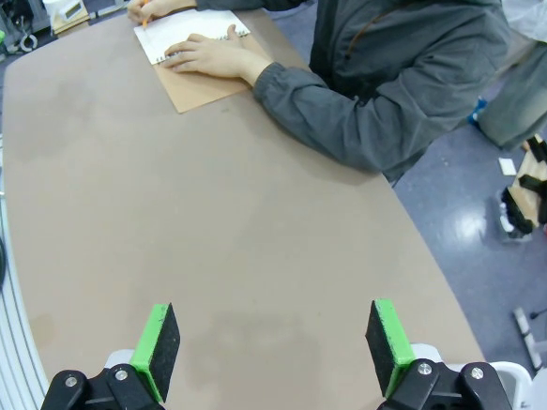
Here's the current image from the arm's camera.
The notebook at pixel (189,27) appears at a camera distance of 0.626m.
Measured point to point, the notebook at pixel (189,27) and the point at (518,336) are 1.932m apart.
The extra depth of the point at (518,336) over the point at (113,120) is 0.837m.
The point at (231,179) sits 0.501m from the camera.
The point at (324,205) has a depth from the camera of 0.503m.
